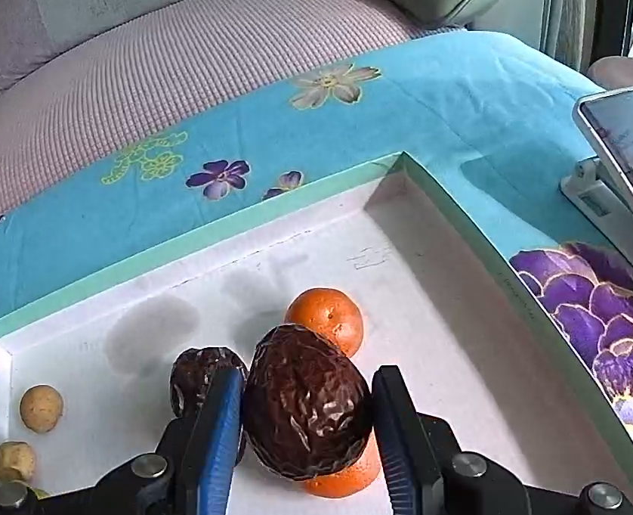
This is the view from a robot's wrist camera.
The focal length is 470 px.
Distance of the spot at <14, 23> from the lens (cm)? No need to be exact. Reply in plain English.
The spot at <14, 23> lies at roughly 57 cm from the camera.
Depth reading at the spot at <176, 465> (cm)? No need to be exact. Reply in plain English.
The image puts the spot at <176, 465> at a depth of 8 cm.
If you measured straight from the spot at <412, 504> to the spot at <97, 128> with a ruler, what would you get (cm)? No need to be exact. Reply in plain English.
The distance separating the spot at <412, 504> and the spot at <97, 128> is roughly 47 cm.
